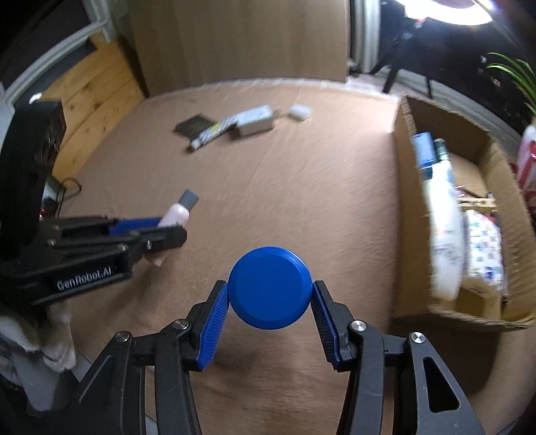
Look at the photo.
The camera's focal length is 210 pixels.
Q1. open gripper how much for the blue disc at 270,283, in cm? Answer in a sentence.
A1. From the image, the width of the blue disc at 270,283 is estimated at 4.7cm.

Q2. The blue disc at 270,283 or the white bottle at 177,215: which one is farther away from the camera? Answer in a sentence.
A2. Comparing how far the blue disc at 270,283 and the white bottle at 177,215 are from the camera, the farther is the white bottle.

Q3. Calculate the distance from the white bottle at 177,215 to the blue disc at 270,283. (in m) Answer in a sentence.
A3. The distance separating the white bottle at 177,215 and the blue disc at 270,283 is roughly 0.104m.

